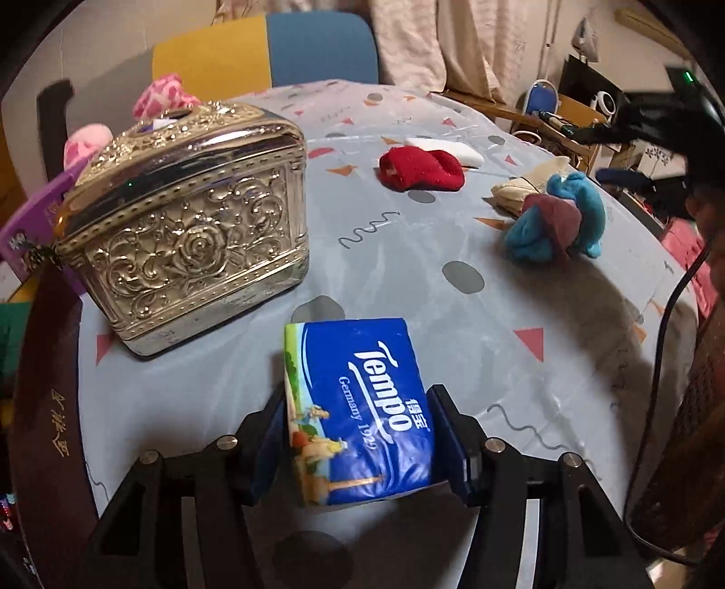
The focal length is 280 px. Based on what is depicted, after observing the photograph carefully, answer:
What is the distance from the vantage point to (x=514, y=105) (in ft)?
3.423

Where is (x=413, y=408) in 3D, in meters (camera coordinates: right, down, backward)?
(0.019, 0.032, -0.093)

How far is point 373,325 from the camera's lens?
119 mm

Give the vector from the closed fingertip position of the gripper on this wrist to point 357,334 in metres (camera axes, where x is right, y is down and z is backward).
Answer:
(-0.001, -0.028, 0.016)

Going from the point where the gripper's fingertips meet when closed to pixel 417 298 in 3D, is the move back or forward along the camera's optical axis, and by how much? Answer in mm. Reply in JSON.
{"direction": "forward", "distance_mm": 35}

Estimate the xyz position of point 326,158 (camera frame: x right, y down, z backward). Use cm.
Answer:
(-4.0, -18.9, -29.3)

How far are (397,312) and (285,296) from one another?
0.217 feet

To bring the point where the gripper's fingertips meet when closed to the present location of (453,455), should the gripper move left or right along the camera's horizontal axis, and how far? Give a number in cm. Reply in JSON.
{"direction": "right", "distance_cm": 2.9}

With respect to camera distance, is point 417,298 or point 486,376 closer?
point 486,376

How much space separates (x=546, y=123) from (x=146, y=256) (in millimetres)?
1892

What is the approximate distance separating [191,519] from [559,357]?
214 mm

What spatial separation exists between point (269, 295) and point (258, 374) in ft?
0.152

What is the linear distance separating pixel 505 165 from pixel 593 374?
0.353 m

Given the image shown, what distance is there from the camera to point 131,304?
0.097m

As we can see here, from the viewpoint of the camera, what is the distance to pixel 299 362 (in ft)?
0.330

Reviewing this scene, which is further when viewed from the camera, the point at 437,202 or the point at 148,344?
the point at 437,202

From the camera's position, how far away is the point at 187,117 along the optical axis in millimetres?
98

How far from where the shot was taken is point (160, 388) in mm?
117

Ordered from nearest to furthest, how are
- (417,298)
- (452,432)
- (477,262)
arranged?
(452,432)
(417,298)
(477,262)

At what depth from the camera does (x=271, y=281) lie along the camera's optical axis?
0.145m

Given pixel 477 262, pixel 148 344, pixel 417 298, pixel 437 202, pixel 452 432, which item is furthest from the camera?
pixel 437 202

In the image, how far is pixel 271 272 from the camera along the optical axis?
5.53 inches

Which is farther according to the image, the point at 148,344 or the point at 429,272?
the point at 429,272

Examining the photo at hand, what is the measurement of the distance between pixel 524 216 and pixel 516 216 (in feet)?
0.242

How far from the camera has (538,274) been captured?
0.189 metres

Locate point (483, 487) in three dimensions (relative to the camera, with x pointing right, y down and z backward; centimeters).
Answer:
(3.5, 4.8, -6.2)

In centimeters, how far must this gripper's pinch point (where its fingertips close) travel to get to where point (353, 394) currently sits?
3.8
